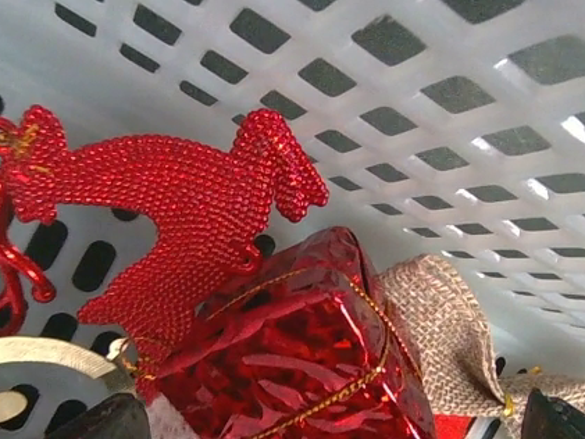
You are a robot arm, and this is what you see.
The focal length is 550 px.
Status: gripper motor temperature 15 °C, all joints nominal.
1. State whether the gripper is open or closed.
It looks open.
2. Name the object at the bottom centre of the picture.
A red foil gift-box ornament.
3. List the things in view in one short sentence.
A red beaded ornament, a shiny red gift-box ornament, a burlap bow and part of a gold-coloured item are in a light grey perforated plastic basket.
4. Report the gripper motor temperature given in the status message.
The gripper motor temperature is 15 °C.
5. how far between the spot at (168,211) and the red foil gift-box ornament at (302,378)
3.5 centimetres
